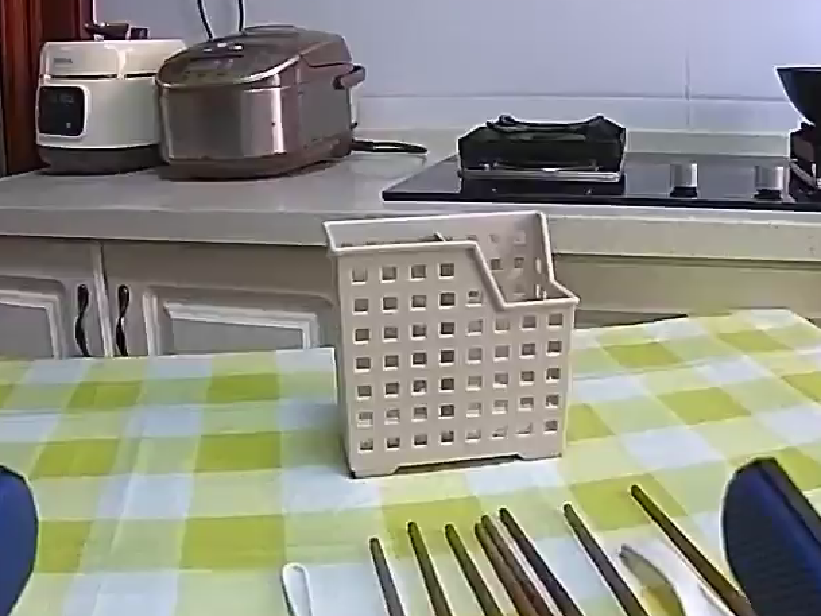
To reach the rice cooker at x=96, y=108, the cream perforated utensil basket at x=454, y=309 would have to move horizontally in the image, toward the left.
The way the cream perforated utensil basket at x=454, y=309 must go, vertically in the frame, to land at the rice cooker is up.
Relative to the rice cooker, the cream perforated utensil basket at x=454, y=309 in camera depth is closer.
